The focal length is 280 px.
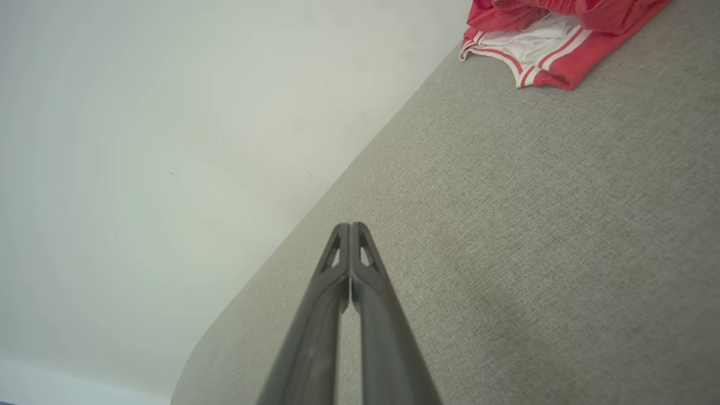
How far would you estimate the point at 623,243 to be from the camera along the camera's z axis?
0.14m

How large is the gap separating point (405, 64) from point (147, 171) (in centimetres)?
60.5

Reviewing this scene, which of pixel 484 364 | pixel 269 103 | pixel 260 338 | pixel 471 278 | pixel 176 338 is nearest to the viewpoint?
pixel 484 364

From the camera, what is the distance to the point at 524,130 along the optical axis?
220 millimetres

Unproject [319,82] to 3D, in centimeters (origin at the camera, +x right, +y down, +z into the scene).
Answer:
(-8.5, -28.9, 55.5)

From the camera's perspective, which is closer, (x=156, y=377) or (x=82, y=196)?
(x=82, y=196)

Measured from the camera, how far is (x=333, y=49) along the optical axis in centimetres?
53.0

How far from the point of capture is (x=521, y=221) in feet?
0.60

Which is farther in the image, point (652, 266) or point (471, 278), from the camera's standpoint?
point (471, 278)

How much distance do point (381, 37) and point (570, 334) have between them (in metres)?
0.58

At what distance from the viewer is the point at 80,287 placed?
2.329 feet

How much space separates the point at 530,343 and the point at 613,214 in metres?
0.08

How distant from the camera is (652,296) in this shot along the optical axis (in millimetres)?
119

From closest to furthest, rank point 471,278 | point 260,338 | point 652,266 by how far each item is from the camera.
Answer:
1. point 652,266
2. point 471,278
3. point 260,338

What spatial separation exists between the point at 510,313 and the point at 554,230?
57 millimetres

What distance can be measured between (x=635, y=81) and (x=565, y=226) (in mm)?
112

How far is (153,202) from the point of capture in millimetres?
627

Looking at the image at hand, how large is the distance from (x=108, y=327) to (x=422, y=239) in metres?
1.03

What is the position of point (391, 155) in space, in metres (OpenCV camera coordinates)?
(0.044, -0.099, 0.395)

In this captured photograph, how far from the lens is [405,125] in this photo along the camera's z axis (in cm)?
42.0

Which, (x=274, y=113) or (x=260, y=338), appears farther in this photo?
(x=274, y=113)

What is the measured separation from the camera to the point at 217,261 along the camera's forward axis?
728 millimetres

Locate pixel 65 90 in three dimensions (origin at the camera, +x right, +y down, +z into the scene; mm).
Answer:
(-567, -255, 490)
